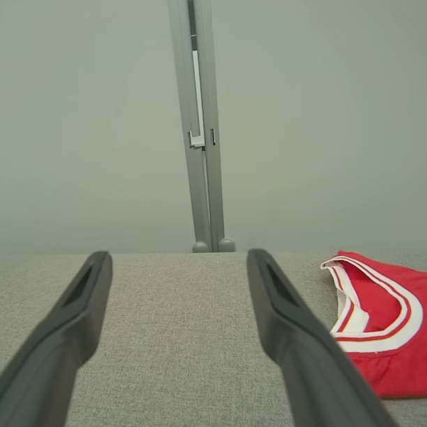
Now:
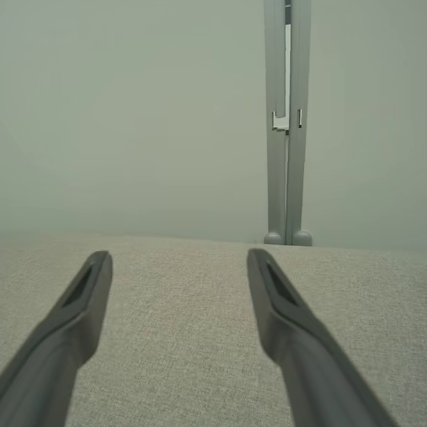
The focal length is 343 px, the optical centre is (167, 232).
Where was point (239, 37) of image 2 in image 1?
[152, 63]
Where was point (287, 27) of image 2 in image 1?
[194, 53]
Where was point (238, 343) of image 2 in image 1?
[150, 343]
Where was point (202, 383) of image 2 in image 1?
[115, 383]
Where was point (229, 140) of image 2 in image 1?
[152, 157]
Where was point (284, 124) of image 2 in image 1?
[200, 142]
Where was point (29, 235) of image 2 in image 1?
out of view
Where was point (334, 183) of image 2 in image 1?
[247, 194]
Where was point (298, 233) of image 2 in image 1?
[223, 240]
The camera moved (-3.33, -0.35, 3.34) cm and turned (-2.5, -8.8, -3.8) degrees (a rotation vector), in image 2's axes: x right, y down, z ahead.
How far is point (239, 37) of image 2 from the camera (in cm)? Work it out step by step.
In image 1: (152, 63)
Lens distortion: small
With the camera's turn undone = (152, 63) rotated by (2.5, 8.8, 3.8) degrees = (217, 44)
Shift in x = 217 − 239 = -22 px
Pixels from centre = 217 − 167 = 50 px
Depth = (focal length × move right − pixels from centre × move ahead) ÷ shift = (343 × (-3.33) − 50 × 3.34) ÷ (-22) = (-1142.19 − 167) ÷ (-22) = -1309.19 ÷ (-22) = 59.5 cm
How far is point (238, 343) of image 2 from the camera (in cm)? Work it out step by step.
In image 1: (150, 343)
Lens distortion: small
With the camera's turn undone = (150, 343) rotated by (2.5, 8.8, 3.8) degrees = (196, 327)
Shift in x = 196 − 238 = -42 px
Pixels from centre = 196 − 167 = 29 px
Depth = (focal length × move right − pixels from centre × move ahead) ÷ shift = (343 × (-3.33) − 29 × 3.34) ÷ (-42) = (-1142.19 − 96.86) ÷ (-42) = -1239.05 ÷ (-42) = 29.5 cm
